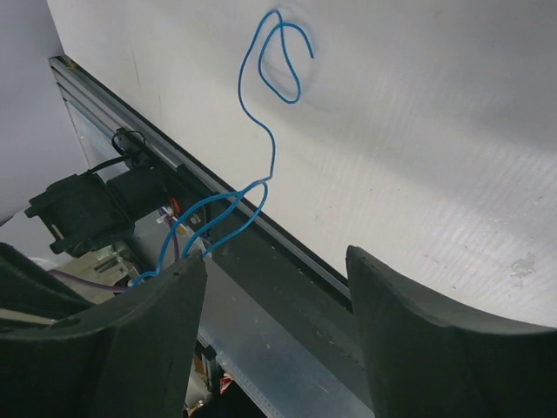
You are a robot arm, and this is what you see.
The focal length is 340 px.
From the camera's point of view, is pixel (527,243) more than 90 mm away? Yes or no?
yes
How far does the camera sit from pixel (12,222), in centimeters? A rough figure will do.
35
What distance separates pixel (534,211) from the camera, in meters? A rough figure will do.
0.17
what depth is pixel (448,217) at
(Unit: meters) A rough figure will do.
0.20
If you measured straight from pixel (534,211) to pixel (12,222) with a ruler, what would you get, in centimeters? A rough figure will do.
44
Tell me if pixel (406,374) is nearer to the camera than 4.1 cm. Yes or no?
no
